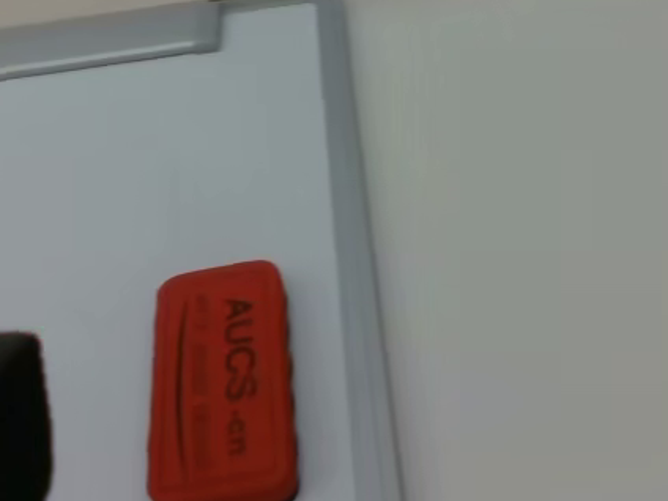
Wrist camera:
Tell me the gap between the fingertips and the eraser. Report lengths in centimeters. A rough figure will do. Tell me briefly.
Measured at the fingertips, my distance to the eraser is 28cm.
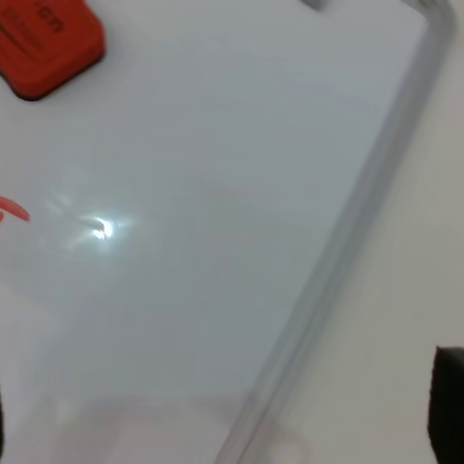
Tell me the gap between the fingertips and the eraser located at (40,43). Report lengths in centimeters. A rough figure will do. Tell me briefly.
Measured at the fingertips, my distance to the eraser located at (40,43) is 25cm.
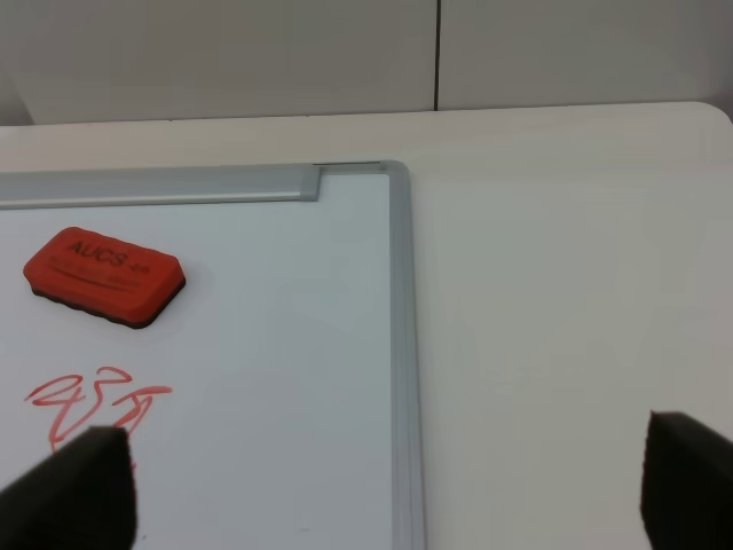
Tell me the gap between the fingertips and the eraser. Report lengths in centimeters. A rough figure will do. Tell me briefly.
Measured at the fingertips, my distance to the eraser is 41cm.
